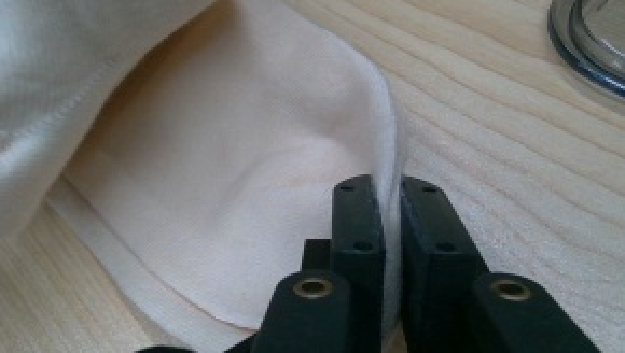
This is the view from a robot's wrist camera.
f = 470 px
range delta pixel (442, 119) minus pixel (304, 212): 32 millimetres
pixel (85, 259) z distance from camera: 127 millimetres
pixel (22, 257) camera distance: 134 millimetres
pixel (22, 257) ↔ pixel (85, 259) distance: 21 millimetres
